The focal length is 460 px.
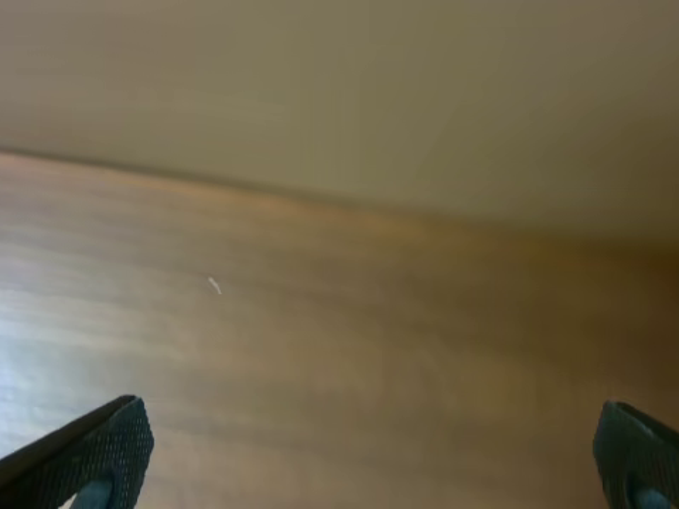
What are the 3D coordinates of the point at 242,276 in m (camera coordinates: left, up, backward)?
(0.089, -0.020, -0.433)

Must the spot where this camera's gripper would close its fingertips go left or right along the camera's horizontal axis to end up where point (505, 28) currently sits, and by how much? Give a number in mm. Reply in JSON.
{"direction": "right", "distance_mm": 96}

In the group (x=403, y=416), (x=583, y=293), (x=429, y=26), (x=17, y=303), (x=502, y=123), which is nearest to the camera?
(x=429, y=26)

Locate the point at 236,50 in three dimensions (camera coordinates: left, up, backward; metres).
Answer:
(0.071, 0.143, -0.326)

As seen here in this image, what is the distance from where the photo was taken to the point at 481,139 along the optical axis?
0.368 m

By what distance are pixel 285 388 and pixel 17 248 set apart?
276mm

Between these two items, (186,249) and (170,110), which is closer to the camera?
(170,110)

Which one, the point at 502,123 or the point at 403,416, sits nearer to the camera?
the point at 502,123

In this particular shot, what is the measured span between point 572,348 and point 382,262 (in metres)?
0.197

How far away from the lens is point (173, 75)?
359 mm

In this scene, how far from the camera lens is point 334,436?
1.236ft

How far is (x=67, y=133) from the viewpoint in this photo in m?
0.448

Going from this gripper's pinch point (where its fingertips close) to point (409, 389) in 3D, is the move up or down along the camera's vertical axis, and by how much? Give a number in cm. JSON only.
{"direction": "down", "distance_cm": 8.2}

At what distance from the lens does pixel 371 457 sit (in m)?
0.371

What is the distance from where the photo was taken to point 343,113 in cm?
36.8

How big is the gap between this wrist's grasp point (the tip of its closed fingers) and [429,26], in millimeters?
264

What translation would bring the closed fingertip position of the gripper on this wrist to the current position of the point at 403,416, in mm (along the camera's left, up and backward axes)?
(-48, -102, -290)

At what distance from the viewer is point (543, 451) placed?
377 mm

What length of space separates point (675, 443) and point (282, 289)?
37.5 cm

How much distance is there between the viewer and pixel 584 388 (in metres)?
0.401

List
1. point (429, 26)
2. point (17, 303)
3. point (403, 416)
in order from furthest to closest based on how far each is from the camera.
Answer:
1. point (17, 303)
2. point (403, 416)
3. point (429, 26)

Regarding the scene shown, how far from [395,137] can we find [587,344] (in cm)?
26.6

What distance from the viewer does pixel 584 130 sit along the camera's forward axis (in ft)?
1.118

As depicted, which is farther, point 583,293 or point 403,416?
point 583,293

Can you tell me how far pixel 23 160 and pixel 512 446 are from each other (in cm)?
53.6

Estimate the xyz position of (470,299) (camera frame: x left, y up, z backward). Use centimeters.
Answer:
(-12.6, -4.3, -43.3)

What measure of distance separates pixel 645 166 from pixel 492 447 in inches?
10.57
